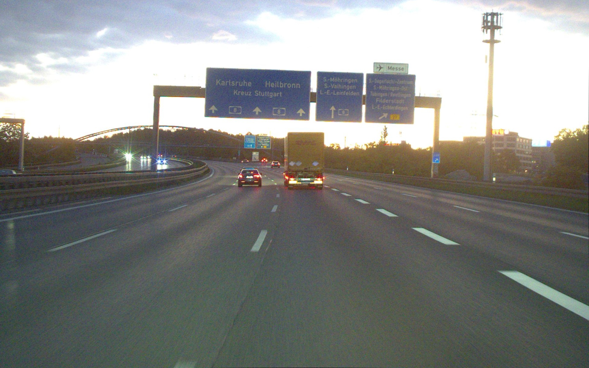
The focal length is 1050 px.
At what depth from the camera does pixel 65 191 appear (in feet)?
147

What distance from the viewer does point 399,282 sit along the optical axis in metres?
14.2

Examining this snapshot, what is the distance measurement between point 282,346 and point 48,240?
1364 cm

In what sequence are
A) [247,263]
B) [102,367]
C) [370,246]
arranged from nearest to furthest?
1. [102,367]
2. [247,263]
3. [370,246]

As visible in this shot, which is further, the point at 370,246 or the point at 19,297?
the point at 370,246

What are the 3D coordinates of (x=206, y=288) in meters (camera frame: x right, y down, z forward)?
(-1.11, 1.38, 13.52)

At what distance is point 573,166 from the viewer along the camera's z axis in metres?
64.8

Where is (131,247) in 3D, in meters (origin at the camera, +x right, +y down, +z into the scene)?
(-3.04, 1.26, 19.81)

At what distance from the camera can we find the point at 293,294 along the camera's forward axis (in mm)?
12696

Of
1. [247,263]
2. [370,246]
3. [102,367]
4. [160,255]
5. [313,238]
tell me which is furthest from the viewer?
[313,238]

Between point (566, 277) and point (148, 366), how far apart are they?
334 inches

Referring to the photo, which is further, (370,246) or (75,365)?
(370,246)

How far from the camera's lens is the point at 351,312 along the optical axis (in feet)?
36.8

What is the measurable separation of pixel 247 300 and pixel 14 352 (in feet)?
13.0

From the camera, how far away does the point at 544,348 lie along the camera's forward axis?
906 centimetres

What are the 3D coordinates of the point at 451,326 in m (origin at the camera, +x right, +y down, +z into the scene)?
(1.54, 1.41, 10.18)

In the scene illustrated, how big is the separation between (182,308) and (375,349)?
3217 millimetres

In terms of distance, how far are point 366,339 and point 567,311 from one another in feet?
10.5

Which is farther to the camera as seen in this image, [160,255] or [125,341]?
[160,255]

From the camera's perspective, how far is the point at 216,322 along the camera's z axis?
34.4ft

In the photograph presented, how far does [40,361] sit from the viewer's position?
8313mm

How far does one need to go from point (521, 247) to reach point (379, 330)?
11045 millimetres

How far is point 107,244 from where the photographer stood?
21.1 meters
